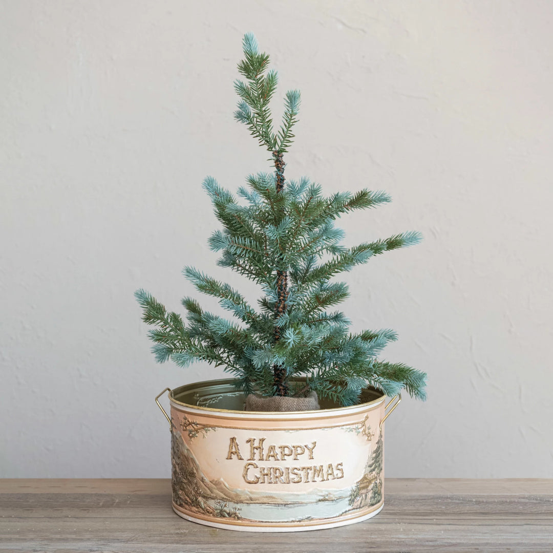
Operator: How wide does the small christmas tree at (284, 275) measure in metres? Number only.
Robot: 0.37
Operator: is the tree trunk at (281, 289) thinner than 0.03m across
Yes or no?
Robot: Yes.
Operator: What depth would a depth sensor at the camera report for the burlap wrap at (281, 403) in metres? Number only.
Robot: 1.26
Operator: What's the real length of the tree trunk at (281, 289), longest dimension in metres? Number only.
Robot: 0.32
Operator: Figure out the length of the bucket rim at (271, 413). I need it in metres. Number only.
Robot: 0.26
